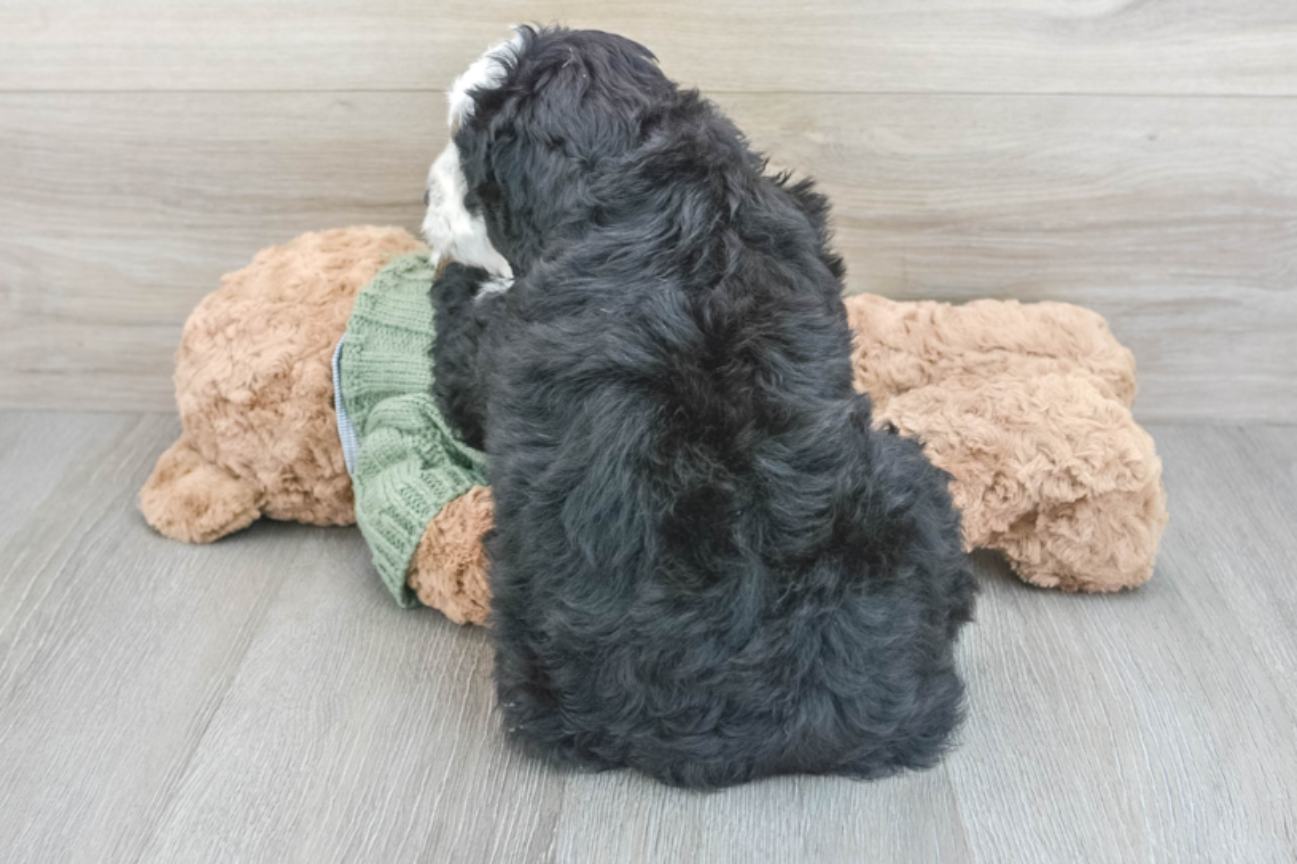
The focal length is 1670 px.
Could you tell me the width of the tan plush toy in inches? 8 inches.
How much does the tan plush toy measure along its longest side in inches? 17 inches.
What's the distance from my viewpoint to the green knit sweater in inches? 27 inches.
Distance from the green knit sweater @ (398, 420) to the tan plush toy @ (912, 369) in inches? 9 inches.
